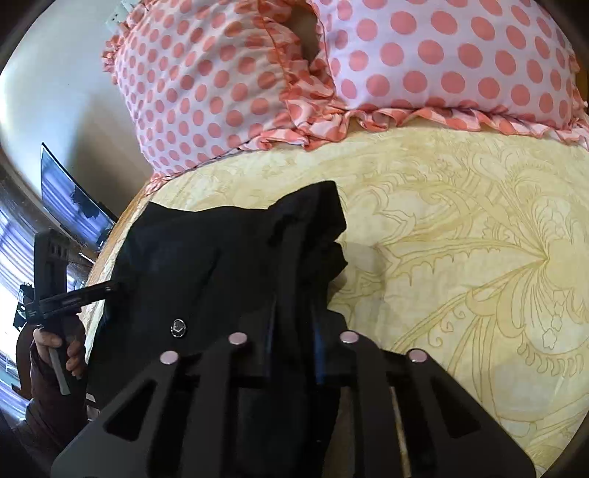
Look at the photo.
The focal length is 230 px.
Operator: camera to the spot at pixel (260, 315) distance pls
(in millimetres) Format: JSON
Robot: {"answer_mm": 93}
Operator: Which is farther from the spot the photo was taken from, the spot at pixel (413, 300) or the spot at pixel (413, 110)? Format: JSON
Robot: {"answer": "spot at pixel (413, 110)"}
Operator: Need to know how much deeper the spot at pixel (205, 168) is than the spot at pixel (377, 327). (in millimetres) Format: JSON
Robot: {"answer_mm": 264}
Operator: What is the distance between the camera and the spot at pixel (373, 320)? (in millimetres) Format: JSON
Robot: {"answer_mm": 117}
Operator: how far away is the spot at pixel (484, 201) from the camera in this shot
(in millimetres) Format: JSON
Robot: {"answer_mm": 121}
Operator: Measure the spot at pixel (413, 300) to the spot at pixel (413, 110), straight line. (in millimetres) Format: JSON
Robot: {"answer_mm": 219}
